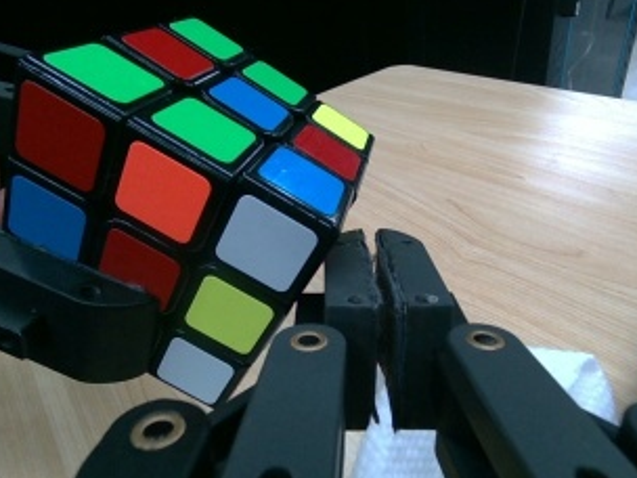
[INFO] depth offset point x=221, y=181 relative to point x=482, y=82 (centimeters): -42.4
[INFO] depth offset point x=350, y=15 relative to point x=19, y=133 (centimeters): 121.2
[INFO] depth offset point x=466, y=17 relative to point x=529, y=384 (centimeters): 122.4
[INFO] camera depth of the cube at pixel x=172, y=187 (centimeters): 9.0
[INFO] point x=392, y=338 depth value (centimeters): 7.8
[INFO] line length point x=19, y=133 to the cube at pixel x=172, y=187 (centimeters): 3.0
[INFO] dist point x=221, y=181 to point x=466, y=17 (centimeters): 141.7
